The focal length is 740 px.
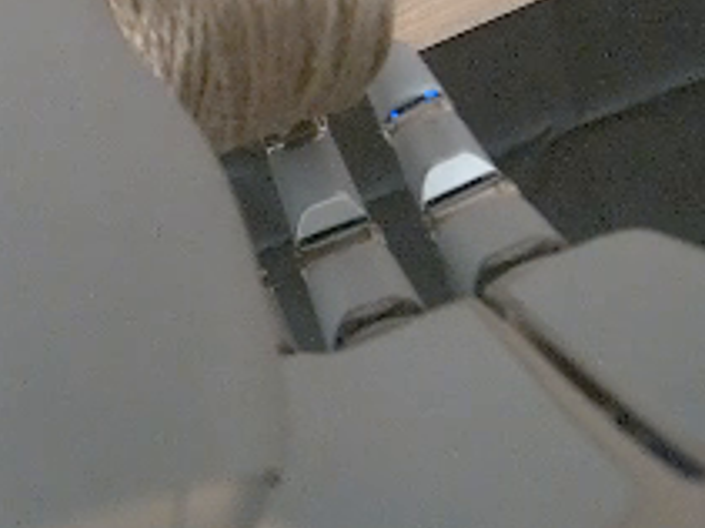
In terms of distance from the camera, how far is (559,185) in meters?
0.41

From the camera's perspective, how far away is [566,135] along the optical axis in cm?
41.7

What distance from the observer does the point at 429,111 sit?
132mm

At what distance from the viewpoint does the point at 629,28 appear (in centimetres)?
41.5

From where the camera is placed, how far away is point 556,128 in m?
0.42

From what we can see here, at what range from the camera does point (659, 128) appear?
394 millimetres

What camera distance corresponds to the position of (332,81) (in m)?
0.13

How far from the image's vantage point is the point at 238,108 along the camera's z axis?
0.401 ft
